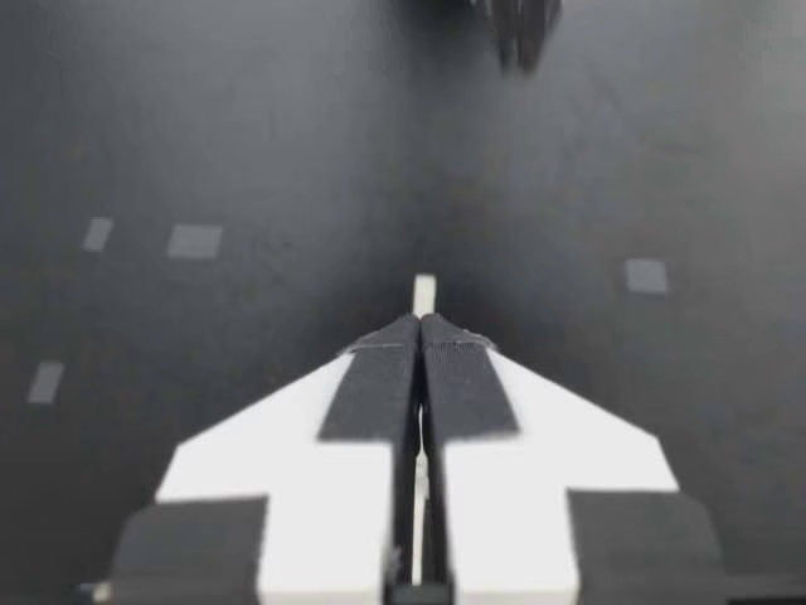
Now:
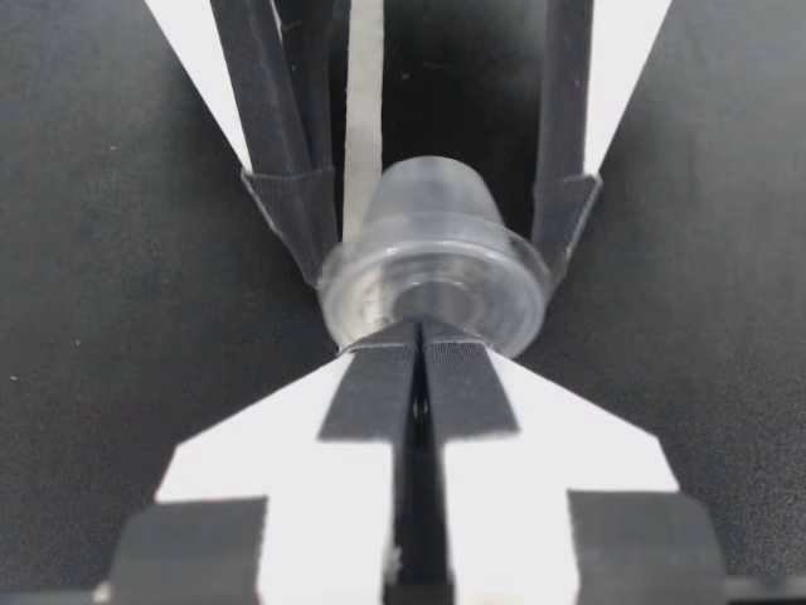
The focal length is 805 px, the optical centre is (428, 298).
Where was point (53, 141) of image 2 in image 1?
[241, 378]
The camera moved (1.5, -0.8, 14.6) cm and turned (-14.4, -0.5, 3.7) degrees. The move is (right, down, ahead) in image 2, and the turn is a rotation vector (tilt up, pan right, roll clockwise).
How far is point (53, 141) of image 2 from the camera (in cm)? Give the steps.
In image 1: (241, 378)
Lens distortion: small
Corrected for the turn = (241, 378) rotated by (14.4, 0.5, -3.7) degrees = (247, 186)
Disparity in x = 247 − 53 = 194 px
Pixels from centre = 247 − 428 = -181 px
Depth = (focal length × move right − pixels from centre × move ahead) / disparity = (805 × 1.5 − (-181) × 14.6) / 194 = (1207.5 − (-2642.6)) / 194 = 3850.1 / 194 = 19.8 cm
